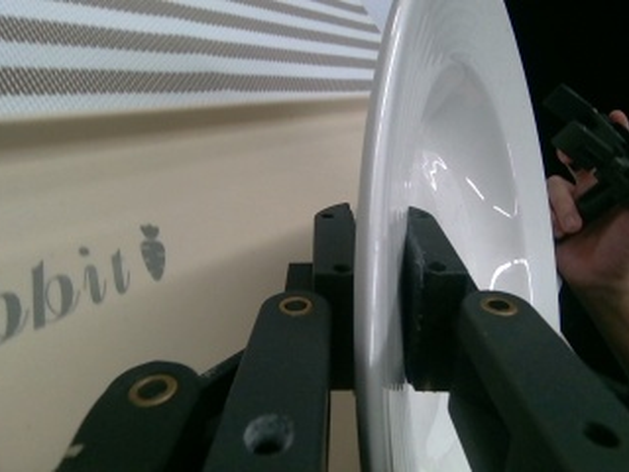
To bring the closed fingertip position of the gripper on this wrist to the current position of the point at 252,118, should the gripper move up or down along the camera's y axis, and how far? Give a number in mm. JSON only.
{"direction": "up", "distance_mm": 59}

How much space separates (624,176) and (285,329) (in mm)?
375

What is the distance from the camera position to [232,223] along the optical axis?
0.17 m

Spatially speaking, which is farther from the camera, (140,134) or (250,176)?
(250,176)

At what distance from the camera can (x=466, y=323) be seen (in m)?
0.07

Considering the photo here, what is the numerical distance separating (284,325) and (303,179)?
15.5cm

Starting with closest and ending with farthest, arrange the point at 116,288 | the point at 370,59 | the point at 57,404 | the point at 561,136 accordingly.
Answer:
the point at 57,404
the point at 116,288
the point at 561,136
the point at 370,59

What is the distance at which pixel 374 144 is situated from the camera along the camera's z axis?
0.253 feet

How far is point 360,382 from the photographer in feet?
0.24

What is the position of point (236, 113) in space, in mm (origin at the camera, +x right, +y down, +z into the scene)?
(-36, -57, 200)

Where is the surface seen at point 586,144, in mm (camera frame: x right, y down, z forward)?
(218, -73, 333)

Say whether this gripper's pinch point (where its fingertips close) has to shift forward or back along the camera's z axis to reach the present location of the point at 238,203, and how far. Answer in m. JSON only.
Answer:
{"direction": "forward", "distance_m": 0.071}

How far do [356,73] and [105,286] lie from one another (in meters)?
0.27

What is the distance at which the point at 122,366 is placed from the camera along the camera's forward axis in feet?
0.40

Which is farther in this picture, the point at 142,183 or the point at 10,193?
the point at 142,183

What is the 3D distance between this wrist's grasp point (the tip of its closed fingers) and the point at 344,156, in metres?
0.16

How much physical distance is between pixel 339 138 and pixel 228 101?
0.253 ft

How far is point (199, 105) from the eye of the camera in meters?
0.18

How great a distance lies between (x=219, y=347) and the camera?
0.15 m

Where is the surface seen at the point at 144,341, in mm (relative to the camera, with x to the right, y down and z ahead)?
(-51, 32, 130)

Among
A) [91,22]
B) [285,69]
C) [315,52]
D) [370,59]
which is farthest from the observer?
[370,59]

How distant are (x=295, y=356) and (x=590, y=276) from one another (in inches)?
17.78

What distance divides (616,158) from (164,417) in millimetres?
394

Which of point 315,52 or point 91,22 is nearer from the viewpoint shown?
point 91,22

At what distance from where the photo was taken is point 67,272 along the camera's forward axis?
125 millimetres

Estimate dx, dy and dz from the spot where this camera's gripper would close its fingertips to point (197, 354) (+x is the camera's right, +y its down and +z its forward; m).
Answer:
(-0.051, 0.037, 0.028)

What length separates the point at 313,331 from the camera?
7.0cm
